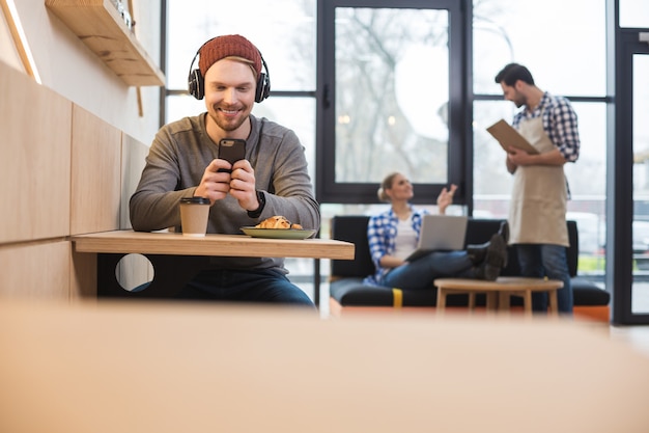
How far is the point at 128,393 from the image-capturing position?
24 cm

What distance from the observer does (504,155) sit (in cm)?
534

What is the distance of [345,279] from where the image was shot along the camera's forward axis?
15.2ft

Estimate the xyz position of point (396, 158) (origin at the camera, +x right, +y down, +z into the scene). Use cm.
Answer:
(52, -42, 528)

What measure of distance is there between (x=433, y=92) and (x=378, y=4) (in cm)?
75

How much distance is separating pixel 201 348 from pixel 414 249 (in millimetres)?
4317

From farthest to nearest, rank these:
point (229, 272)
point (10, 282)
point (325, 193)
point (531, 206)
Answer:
point (325, 193), point (531, 206), point (229, 272), point (10, 282)

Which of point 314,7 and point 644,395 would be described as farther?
point 314,7

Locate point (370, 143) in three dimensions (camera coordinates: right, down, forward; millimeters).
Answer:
(336, -528, 5281)

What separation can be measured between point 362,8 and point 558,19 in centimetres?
147

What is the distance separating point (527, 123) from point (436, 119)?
133 cm

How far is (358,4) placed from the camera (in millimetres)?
5207

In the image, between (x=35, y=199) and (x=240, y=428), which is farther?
(x=35, y=199)

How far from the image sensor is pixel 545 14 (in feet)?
17.7

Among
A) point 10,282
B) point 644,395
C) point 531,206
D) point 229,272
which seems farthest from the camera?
point 531,206

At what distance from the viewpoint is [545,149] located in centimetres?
394

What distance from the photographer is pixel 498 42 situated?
17.5ft

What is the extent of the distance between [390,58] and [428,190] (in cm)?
100

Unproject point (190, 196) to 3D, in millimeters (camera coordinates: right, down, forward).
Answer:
(-342, -50, 1851)

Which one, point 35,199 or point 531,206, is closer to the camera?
point 35,199

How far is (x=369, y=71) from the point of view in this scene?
528cm

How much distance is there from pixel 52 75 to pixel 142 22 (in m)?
1.90

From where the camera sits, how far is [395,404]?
0.78 ft
